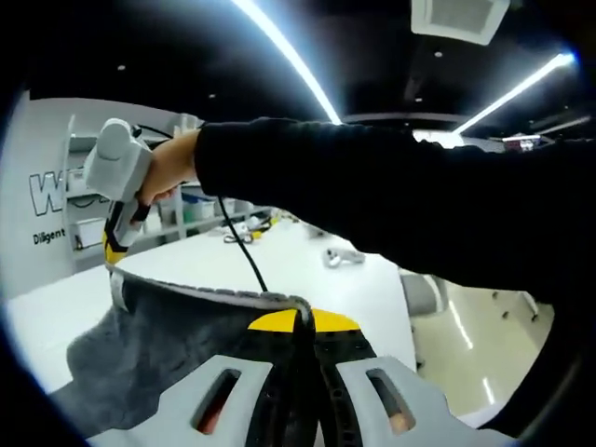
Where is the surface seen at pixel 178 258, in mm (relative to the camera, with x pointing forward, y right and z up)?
(719, -526, -154)

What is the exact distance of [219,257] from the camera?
730mm

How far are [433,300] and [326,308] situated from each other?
0.64 metres

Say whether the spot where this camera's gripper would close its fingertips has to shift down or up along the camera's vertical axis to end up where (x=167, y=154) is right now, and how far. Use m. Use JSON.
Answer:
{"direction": "up", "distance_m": 0.125}

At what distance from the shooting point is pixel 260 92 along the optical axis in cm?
285.9

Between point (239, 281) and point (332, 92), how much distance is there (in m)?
3.85

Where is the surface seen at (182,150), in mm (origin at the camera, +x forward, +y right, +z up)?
(173, -127, 77)

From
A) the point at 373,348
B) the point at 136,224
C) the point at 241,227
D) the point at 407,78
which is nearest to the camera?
the point at 136,224

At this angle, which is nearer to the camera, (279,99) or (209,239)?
(209,239)

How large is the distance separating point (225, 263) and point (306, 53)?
2.83m

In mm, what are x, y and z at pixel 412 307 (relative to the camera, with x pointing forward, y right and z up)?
(684, 464, -359)

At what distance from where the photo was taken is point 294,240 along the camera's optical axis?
3.064 ft

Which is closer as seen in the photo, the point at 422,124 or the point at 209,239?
the point at 209,239

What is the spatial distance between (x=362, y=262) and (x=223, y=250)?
0.60 metres

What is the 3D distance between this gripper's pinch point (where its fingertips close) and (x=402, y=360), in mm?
210

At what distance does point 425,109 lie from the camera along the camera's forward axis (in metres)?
3.58

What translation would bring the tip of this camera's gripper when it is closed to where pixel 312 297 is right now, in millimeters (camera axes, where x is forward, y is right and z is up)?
(287, 26, -114)

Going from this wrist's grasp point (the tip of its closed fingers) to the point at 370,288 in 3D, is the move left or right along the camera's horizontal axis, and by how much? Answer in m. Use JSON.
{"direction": "right", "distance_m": 0.161}

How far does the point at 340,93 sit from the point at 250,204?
2.82m

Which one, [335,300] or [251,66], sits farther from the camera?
[251,66]

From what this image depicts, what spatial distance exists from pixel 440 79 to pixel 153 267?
14.520 feet

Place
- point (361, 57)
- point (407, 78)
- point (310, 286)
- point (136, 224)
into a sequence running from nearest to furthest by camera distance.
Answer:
1. point (136, 224)
2. point (310, 286)
3. point (361, 57)
4. point (407, 78)

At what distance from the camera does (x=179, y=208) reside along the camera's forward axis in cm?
212.4

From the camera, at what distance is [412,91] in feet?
9.49

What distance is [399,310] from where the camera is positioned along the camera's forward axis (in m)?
0.32

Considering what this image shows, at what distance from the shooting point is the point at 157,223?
206.6cm

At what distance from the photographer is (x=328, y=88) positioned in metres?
3.03
